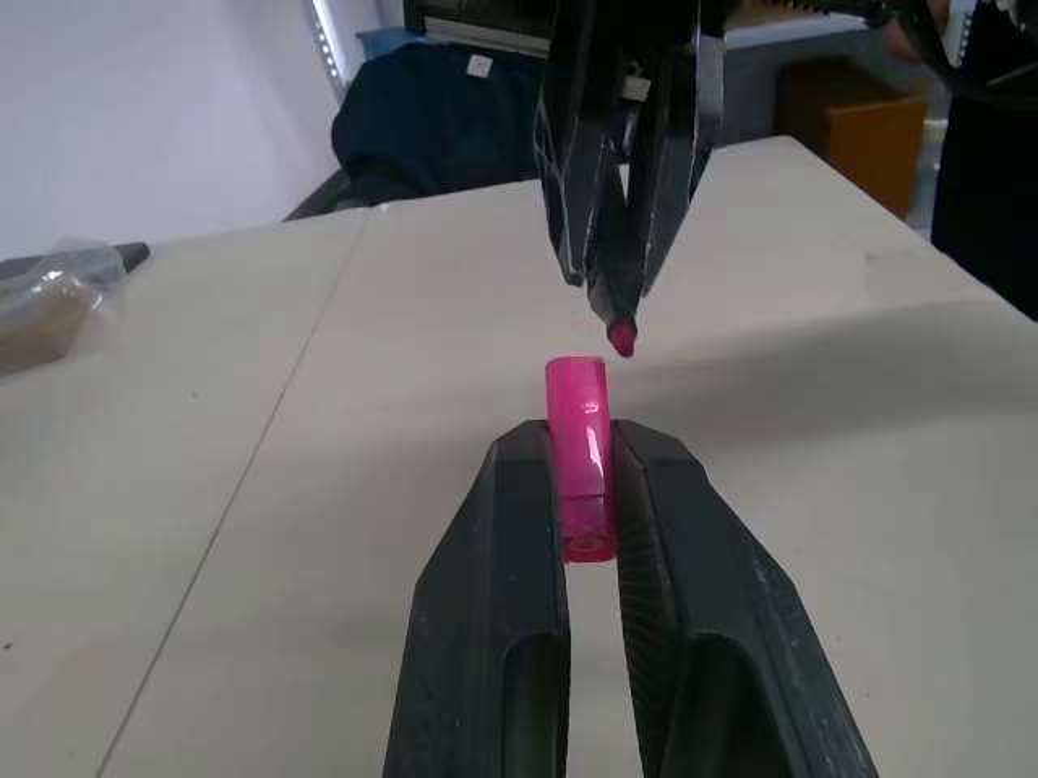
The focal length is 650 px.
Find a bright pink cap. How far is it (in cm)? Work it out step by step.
Position in the image: (579, 436)
Opposite edges: (574, 357), (590, 561)
Size in pixels = sqrt((590 - 574)^2 + (561 - 357)^2) = 205 px
Real size ≈ 3.0 cm
Depth = focal length * real size / size in pixels = 650 * 3.0 / 205 = 9.5 cm
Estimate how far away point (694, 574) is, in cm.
6.5
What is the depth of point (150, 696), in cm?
22.3
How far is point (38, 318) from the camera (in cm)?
45.2
